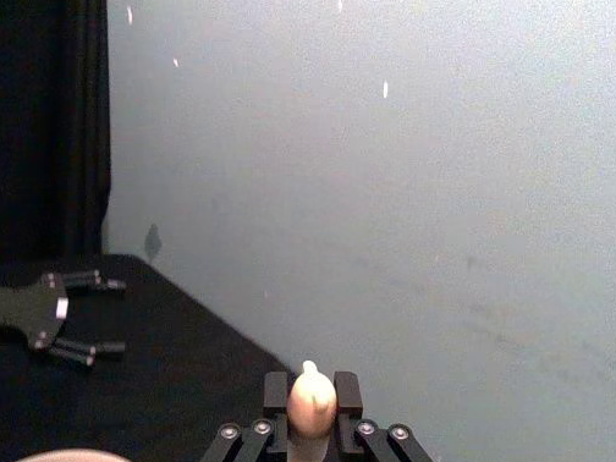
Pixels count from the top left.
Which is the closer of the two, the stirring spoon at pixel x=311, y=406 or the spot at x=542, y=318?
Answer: the stirring spoon at pixel x=311, y=406
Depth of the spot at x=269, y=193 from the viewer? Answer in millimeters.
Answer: roughly 637mm
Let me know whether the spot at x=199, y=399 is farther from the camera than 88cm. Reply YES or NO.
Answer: NO
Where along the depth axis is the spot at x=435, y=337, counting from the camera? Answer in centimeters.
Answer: roughly 47.3cm
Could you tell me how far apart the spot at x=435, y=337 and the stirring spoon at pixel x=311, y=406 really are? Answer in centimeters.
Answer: roughly 35.3cm
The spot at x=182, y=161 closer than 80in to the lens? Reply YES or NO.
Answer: YES
